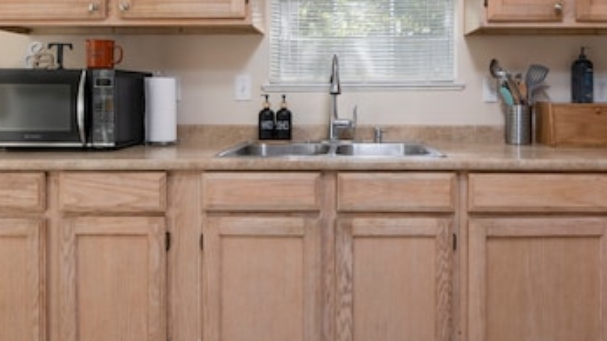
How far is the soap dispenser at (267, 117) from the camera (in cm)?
252.3
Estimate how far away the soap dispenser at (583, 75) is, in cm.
253.9
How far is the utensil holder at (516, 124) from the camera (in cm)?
243.9
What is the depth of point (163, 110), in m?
2.35
